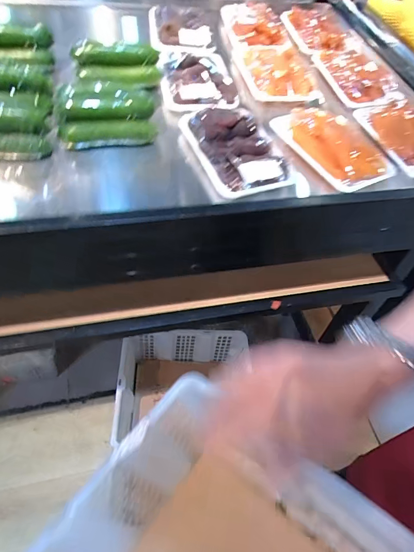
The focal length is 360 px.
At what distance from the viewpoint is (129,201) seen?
49.8cm

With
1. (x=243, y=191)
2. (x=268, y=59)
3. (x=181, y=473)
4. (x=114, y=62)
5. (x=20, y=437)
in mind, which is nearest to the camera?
(x=243, y=191)

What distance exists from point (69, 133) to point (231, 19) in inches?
19.67

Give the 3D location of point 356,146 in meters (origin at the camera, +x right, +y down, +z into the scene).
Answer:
(0.234, -0.202, 0.567)

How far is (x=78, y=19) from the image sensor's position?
0.85 m

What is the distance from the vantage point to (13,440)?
972 millimetres

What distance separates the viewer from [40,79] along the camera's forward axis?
523 mm

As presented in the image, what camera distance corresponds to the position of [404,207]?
0.52 m

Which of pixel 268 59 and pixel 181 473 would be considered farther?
pixel 268 59

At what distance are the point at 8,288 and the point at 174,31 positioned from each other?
568 millimetres

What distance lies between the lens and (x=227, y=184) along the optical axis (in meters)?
0.48

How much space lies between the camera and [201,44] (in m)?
0.70

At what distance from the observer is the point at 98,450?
3.206 ft

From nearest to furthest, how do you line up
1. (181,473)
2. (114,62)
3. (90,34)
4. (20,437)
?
(181,473), (114,62), (90,34), (20,437)

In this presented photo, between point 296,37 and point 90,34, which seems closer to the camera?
point 296,37

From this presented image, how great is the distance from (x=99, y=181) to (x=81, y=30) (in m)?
0.62

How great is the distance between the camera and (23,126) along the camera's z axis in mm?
470

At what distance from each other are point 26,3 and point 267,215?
0.81 metres

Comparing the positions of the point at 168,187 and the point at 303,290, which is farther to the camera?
the point at 303,290

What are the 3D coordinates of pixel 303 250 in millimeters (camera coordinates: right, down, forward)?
(144, -38, 546)

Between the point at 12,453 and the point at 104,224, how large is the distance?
0.85 m

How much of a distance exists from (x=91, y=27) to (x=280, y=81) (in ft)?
1.72

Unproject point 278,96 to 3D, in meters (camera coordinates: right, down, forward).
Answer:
(0.126, -0.318, 0.643)
